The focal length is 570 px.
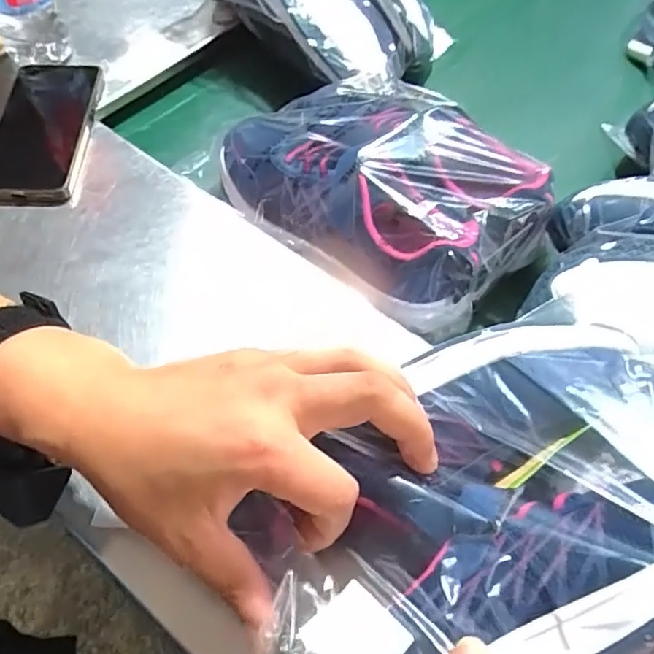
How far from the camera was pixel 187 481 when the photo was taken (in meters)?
0.232

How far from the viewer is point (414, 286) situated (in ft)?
1.328

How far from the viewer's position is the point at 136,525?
0.245 meters

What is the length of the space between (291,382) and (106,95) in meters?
0.435

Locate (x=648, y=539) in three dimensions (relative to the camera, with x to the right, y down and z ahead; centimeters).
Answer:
(12.3, 8.2, 22.0)

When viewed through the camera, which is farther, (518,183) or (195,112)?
(195,112)

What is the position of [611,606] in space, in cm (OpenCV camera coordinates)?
(10.8, 10.7, 21.8)

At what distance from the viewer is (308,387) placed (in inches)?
9.74

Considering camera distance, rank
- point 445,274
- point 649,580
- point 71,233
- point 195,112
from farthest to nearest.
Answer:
point 195,112, point 71,233, point 445,274, point 649,580

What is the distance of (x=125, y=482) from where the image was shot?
23.9 centimetres

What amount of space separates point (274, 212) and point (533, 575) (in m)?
0.320

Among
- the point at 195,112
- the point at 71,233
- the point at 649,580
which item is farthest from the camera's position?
the point at 195,112

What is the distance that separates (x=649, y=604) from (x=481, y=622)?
6.3cm

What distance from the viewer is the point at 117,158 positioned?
49.7 cm

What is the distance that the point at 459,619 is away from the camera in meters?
0.236

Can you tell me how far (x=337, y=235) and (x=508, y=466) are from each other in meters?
0.207

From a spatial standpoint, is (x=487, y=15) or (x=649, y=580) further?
(x=487, y=15)

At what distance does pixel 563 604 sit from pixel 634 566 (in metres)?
0.031

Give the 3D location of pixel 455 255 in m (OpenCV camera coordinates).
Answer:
(0.087, -0.049, 0.390)

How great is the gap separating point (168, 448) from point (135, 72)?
0.469 m

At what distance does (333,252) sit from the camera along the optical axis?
0.433 metres

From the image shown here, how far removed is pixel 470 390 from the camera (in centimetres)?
29.2

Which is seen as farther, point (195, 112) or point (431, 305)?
point (195, 112)
